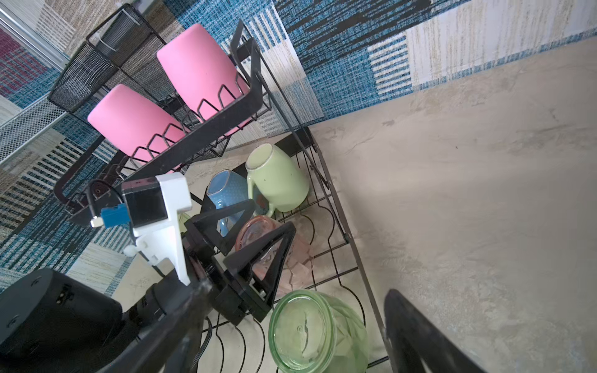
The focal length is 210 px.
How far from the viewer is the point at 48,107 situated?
21.78 inches

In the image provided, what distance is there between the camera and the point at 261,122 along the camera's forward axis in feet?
2.082

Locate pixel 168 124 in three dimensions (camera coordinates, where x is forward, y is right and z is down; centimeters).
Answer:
(28.5, -17.2, -7.7)

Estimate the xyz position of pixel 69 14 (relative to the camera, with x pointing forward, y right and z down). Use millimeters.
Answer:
(500, -539, -380)

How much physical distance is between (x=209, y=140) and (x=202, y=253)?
0.109m

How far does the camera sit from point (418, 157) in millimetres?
352

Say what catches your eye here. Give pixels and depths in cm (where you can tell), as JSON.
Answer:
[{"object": "blue mug", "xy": [226, 190], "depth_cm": 35.5}, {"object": "clear-green cup", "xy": [318, 333]}, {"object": "clear-pink cup", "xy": [297, 266]}]

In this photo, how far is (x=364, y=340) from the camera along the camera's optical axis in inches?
8.67

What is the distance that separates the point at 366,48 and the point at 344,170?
23.8 cm

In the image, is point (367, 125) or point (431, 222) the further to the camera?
point (367, 125)

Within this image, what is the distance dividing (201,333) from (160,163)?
0.173 metres

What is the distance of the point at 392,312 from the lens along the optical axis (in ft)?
0.290

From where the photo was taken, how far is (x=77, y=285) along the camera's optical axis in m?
0.155

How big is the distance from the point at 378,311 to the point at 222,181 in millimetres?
292

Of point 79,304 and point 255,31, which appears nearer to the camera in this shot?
point 79,304

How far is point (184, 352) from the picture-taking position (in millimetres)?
80

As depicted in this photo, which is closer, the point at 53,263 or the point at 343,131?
the point at 343,131

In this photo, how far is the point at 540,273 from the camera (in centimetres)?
21.2
